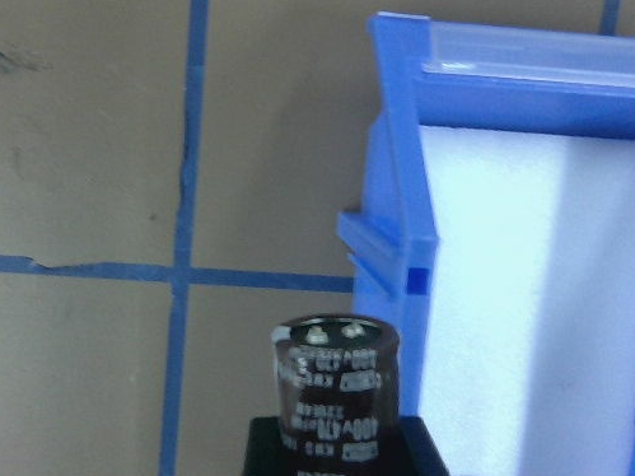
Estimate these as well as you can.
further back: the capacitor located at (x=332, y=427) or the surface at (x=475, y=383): the surface at (x=475, y=383)
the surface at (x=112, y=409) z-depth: 13.7 inches
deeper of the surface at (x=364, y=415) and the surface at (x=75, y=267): the surface at (x=75, y=267)
